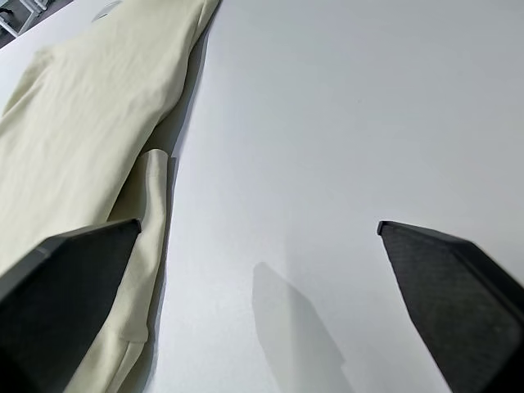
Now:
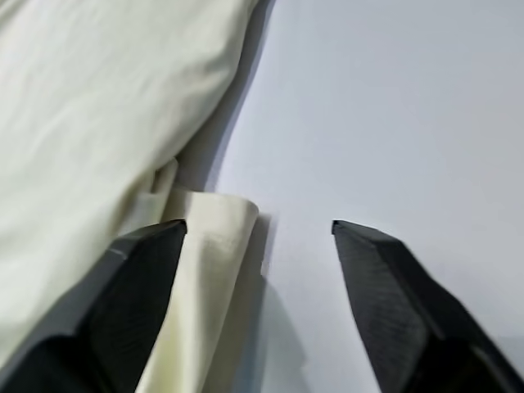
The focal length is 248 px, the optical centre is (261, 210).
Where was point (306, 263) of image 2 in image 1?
[271, 165]
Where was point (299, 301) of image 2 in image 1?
[272, 186]
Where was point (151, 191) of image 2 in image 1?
moved
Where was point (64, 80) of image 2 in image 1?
[78, 134]
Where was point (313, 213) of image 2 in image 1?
[267, 138]
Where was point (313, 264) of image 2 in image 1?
[275, 163]
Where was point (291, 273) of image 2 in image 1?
[263, 174]
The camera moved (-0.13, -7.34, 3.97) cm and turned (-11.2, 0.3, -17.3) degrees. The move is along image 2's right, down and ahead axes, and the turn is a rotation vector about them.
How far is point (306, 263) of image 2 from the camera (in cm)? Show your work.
Match in image 1: (271, 165)
Lens distortion: small
Without the rotation = (271, 165) rotated by (11.2, -0.3, 17.3) degrees = (291, 118)
Shift in y = 118 − 263 = -145 px
Pixels from centre = 118 − 210 = -92 px
Depth = (focal length × move down − pixels from centre × move ahead) / shift = (248 × (-7.34) − (-92) × 3.97) / (-145) = (-1820.32 − (-365.24)) / (-145) = -1455.08 / (-145) = 10.0 cm
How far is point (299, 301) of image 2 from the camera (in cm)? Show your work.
Match in image 1: (272, 186)
Lens distortion: small
Without the rotation = (272, 186) rotated by (11.2, -0.3, 17.3) degrees = (285, 141)
Shift in y = 141 − 301 = -160 px
Pixels from centre = 141 − 210 = -69 px
Depth = (focal length × move down − pixels from centre × move ahead) / shift = (248 × (-7.34) − (-69) × 3.97) / (-160) = (-1820.32 − (-273.93)) / (-160) = -1546.39 / (-160) = 9.7 cm
